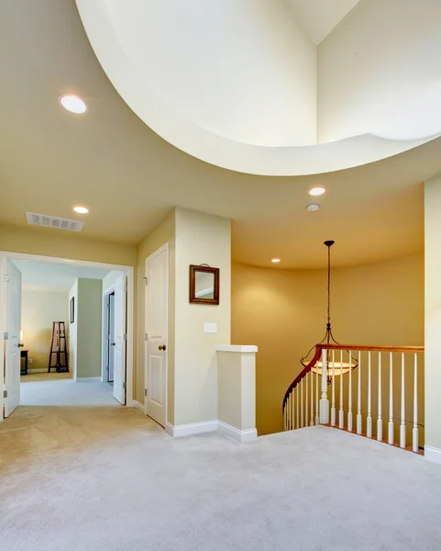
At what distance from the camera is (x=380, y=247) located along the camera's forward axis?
5367 millimetres

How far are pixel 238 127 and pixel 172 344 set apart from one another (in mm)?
2241

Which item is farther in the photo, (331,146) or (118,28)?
(331,146)

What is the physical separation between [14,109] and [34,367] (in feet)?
31.4

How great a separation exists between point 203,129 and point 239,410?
8.45 feet

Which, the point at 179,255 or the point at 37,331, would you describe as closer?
the point at 179,255

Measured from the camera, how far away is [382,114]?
9.45 ft

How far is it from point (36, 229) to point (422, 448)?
5.43 metres

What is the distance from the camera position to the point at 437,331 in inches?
113

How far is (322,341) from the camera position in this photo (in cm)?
702

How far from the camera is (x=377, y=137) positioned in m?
2.72

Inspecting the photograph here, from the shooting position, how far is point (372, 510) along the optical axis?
2.09 metres

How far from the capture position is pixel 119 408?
190 inches

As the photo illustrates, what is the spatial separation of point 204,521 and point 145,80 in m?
2.85

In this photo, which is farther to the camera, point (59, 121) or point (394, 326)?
point (394, 326)

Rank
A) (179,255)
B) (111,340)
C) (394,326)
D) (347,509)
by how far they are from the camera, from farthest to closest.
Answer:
1. (111,340)
2. (394,326)
3. (179,255)
4. (347,509)

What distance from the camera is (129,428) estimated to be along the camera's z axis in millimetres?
3801

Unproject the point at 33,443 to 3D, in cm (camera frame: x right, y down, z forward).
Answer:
(-184, 164, 336)

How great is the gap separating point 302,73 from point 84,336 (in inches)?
274

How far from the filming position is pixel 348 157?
284cm

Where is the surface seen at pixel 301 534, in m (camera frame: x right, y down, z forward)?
(0.44, 1.39, 1.84)

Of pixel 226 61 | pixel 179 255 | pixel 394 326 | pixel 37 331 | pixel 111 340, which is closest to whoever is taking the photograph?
pixel 226 61

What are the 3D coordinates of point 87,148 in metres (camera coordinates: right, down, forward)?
(-0.98, -0.94, 2.52)
